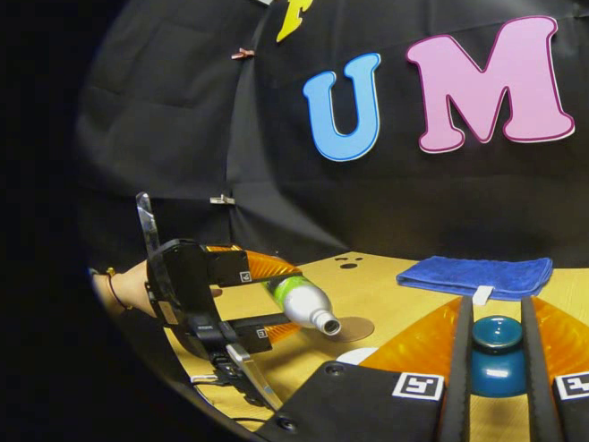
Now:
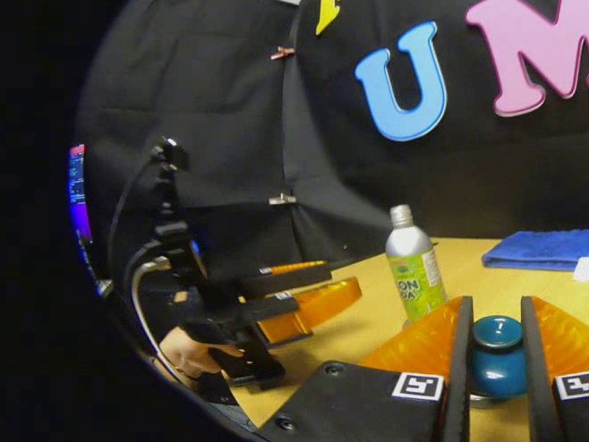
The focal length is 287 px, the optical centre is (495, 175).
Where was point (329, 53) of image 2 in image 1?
[284, 64]
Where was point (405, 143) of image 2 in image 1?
[338, 164]
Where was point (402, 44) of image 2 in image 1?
[348, 70]
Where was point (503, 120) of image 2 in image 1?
[426, 155]
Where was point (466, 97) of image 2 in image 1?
[397, 130]
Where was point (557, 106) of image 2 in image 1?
[474, 149]
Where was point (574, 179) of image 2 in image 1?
[482, 214]
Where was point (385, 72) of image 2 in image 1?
[329, 94]
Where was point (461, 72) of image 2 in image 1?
[396, 104]
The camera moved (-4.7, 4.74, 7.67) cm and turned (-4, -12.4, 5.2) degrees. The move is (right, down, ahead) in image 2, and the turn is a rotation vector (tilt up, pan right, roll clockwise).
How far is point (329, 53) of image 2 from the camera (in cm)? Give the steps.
In image 1: (284, 64)
Lens distortion: too large to triangulate
Depth by eye: about 95.7 cm
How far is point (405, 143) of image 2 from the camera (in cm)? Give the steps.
In image 1: (338, 164)
Lens distortion: too large to triangulate
Depth by eye: about 84.0 cm
